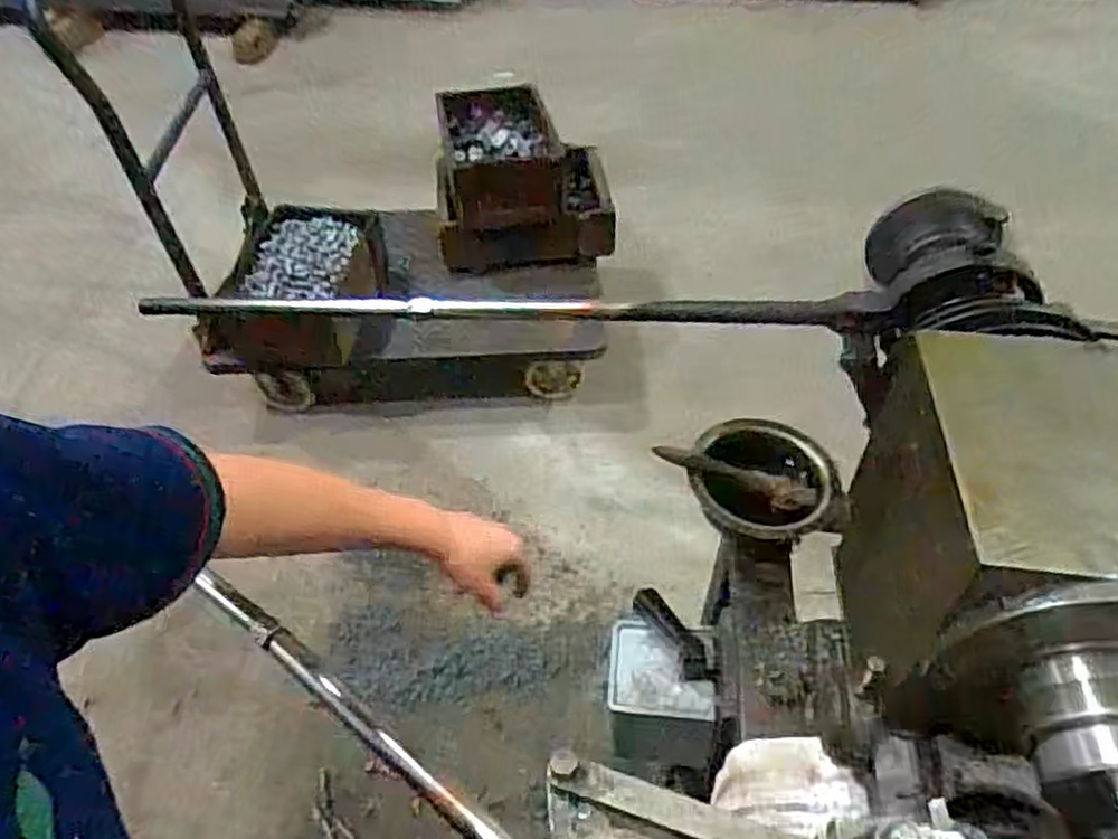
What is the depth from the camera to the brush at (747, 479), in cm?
72.8
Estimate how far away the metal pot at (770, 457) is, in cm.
72.8
